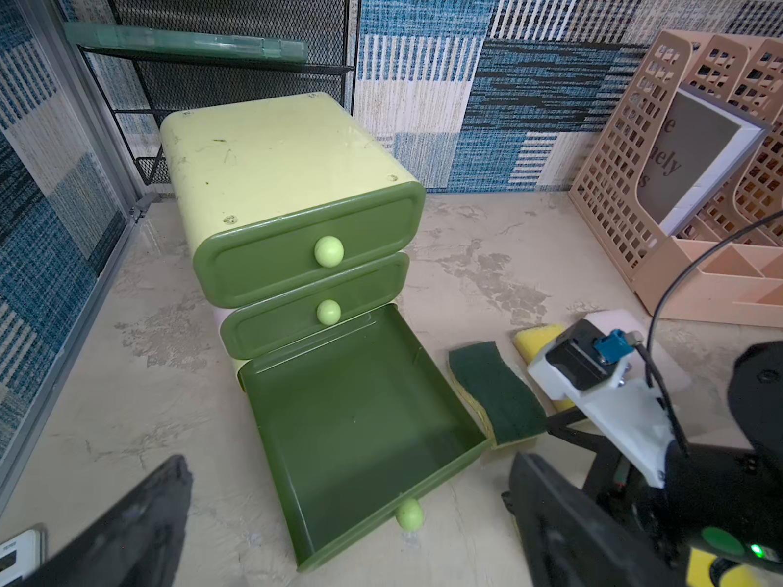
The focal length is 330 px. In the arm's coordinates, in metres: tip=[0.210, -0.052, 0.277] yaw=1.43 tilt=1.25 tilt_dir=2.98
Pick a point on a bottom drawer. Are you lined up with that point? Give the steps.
Bottom drawer: pixel (369, 431)
Spot straight below the gripper: (337, 579)
Offset right in the picture ≈ 0.030 m
Offset up in the picture ≈ 0.116 m
Picture right, in the arm's axes = (cos(yaw), sin(yaw)) = (cos(1.43), sin(1.43)) = (0.140, 0.990)
Picture up, in the arm's axes = (-sin(yaw), cos(yaw)) = (-0.990, 0.140)
Move = offset right × picture right + offset up × picture up = 0.030 × (0.140, 0.990) + 0.116 × (-0.990, 0.140) = (-0.111, 0.046) m
Target = tip + move = (0.210, -0.052) + (-0.111, 0.046) = (0.099, -0.006) m
Distance to move = √((-0.111)² + 0.046²) = 0.120 m
Lined up (within 0.02 m)? 0.120 ≥ 0.02, so no
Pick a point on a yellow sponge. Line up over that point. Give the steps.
Yellow sponge: pixel (529, 341)
Spot straight below the gripper: (337, 579)
Offset right in the picture ≈ 0.246 m
Offset up in the picture ≈ 0.228 m
Picture right, in the arm's axes = (cos(yaw), sin(yaw)) = (cos(1.43), sin(1.43)) = (0.140, 0.990)
Picture up, in the arm's axes = (-sin(yaw), cos(yaw)) = (-0.990, 0.140)
Move = offset right × picture right + offset up × picture up = 0.246 × (0.140, 0.990) + 0.228 × (-0.990, 0.140) = (-0.191, 0.275) m
Target = tip + move = (0.210, -0.052) + (-0.191, 0.275) = (0.019, 0.223) m
Distance to move = √((-0.191)² + 0.275²) = 0.335 m
Lined up to begin with (within 0.02 m)? 0.335 ≥ 0.02, so no
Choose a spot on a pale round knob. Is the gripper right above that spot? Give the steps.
Pale round knob: pixel (330, 250)
Spot straight below the gripper: (337, 579)
Offset right in the picture ≈ -0.017 m
Offset up in the picture ≈ 0.178 m
Picture right, in the arm's axes = (cos(yaw), sin(yaw)) = (cos(1.43), sin(1.43)) = (0.140, 0.990)
Picture up, in the arm's axes = (-sin(yaw), cos(yaw)) = (-0.990, 0.140)
Move = offset right × picture right + offset up × picture up = -0.017 × (0.140, 0.990) + 0.178 × (-0.990, 0.140) = (-0.179, 0.008) m
Target = tip + move = (0.210, -0.052) + (-0.179, 0.008) = (0.031, -0.044) m
Distance to move = √((-0.179)² + 0.008²) = 0.179 m
Lined up (within 0.02 m)? 0.179 ≥ 0.02, so no
